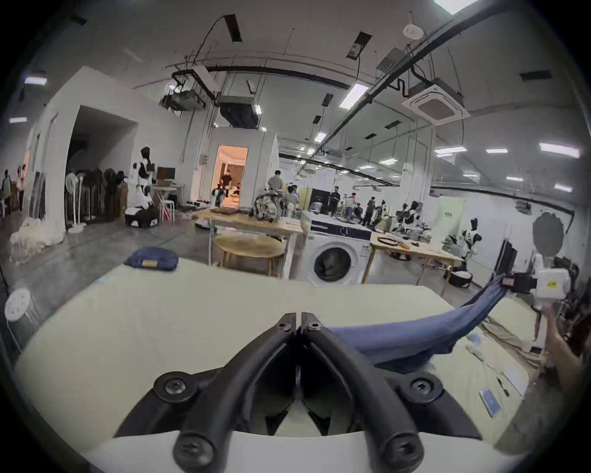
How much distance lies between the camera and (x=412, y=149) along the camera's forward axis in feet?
17.726

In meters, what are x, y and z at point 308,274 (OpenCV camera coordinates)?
(0.116, 0.329, 1.528)

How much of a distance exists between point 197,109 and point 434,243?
22.927ft

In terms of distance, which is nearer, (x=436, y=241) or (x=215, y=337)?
(x=215, y=337)

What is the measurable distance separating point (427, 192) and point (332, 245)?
6776 millimetres

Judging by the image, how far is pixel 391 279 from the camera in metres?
2.767

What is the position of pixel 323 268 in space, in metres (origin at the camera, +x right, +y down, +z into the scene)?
(0.250, 0.289, 1.577)

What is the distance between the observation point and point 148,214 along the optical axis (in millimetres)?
2525

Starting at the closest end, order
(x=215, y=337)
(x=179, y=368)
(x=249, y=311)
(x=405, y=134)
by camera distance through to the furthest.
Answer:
(x=179, y=368) < (x=215, y=337) < (x=249, y=311) < (x=405, y=134)

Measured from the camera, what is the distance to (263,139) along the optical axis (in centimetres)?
554.1

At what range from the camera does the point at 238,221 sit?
138.1 cm

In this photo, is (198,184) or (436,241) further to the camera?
(198,184)

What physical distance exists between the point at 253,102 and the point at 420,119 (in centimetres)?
630.4

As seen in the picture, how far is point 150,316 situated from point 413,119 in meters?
8.657

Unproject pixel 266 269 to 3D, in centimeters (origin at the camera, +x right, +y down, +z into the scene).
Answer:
(-38.7, 42.5, 226.7)

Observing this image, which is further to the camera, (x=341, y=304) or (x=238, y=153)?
(x=238, y=153)

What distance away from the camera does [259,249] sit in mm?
1689

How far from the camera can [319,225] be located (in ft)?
4.641

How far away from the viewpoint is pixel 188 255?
6.883ft

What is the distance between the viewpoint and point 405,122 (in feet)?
18.160

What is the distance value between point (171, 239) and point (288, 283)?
2.560 metres

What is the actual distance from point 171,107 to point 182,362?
22.013 feet

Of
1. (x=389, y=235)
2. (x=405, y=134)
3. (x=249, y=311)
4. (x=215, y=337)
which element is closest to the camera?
(x=215, y=337)
